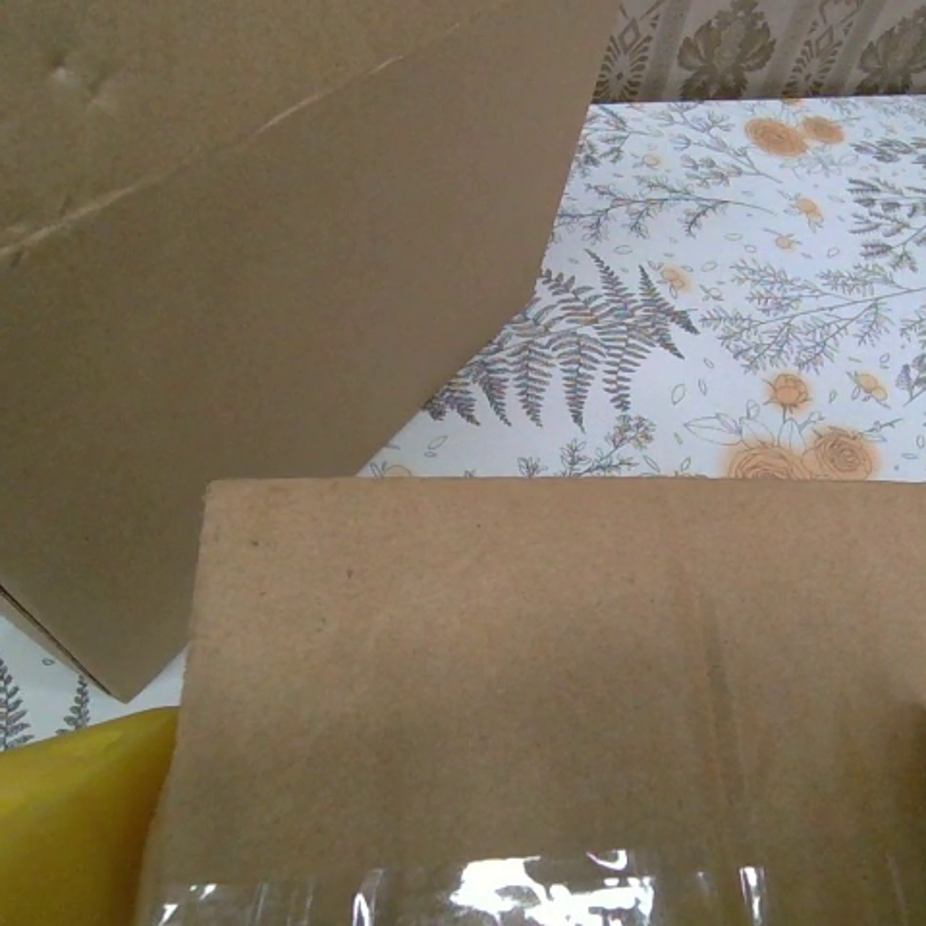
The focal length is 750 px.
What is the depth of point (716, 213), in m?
0.414
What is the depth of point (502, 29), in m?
0.182
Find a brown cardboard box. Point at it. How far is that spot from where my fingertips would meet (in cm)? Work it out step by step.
Where the fingertips would meet: pixel (572, 739), depth ≈ 9.4 cm
Brown cardboard box: pixel (712, 674), depth ≈ 8.8 cm
Ahead = object depth - fingertip depth = 8.8 - 9.4 = -0.6 cm
Right of the fingertips ≈ 1.6 cm
Down from the fingertips ≈ -1.0 cm
Straight-line distance = √(ahead² + right² + down²) = √((-0.6)² + 1.6² + (-1.0)²) = 2.0 cm
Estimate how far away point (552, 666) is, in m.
0.086
